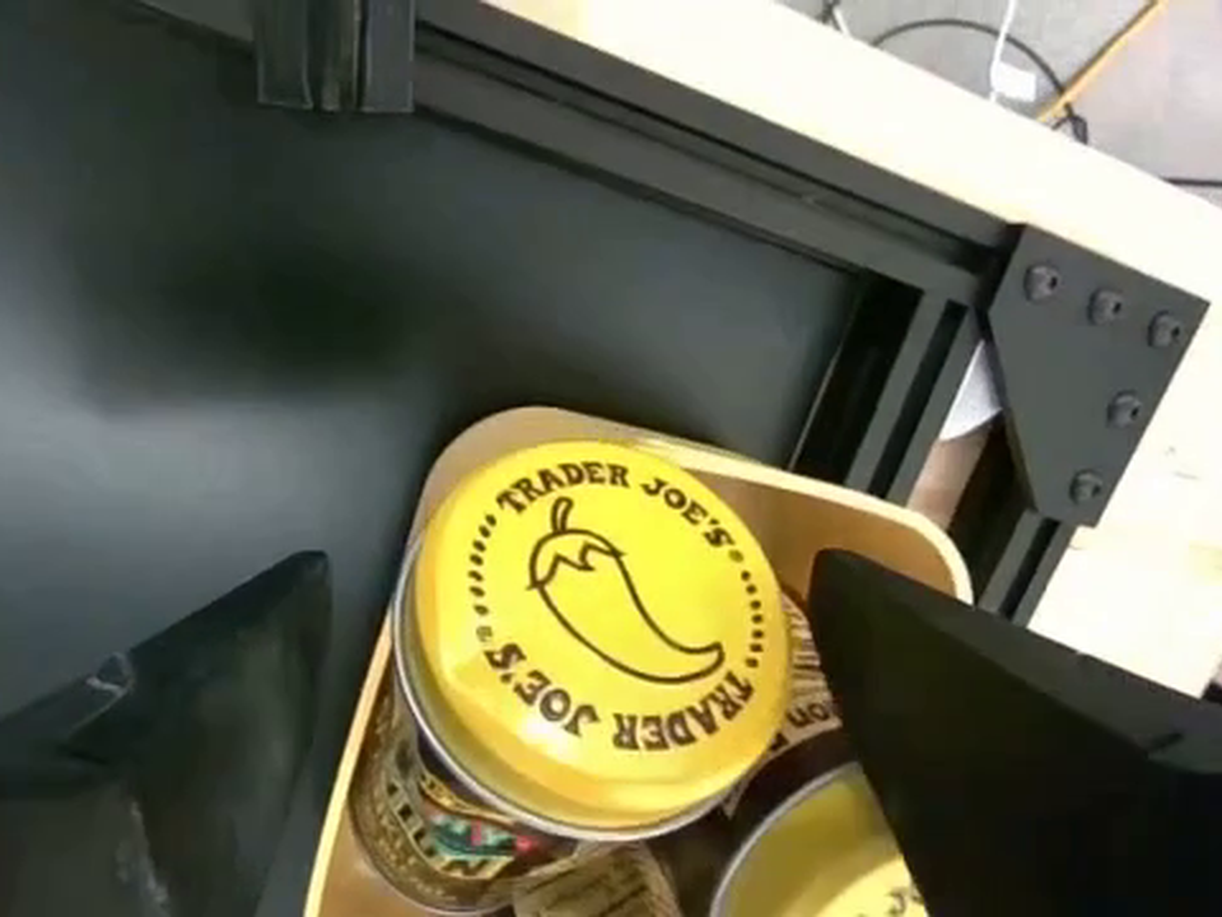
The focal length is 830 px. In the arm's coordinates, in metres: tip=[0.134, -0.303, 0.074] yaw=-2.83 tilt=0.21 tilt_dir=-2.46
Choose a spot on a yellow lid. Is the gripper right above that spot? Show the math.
Yellow lid: at (599, 653)
Spot straight below the gripper: (591, 594)
Error right in the image ≈ -0.004 m
Error up in the image ≈ 0.001 m
Image right, in the arm's axes = (cos(yaw), sin(yaw)) = (cos(-2.83), sin(-2.83)) = (-0.952, -0.307)
Image up, in the arm's axes = (-sin(yaw), cos(yaw)) = (0.307, -0.952)
Move = error right × image right + error up × image up = -0.004 × (-0.952, -0.307) + 0.001 × (0.307, -0.952) = (0.004, 0.000) m
New position = tip + move = (0.134, -0.303) + (0.004, 0.000) = (0.138, -0.303) m
Length of the move = √(0.004² + 0.000²) = 0.004 m
Lined up (within 0.02 m)? 0.004 < 0.02, so yes
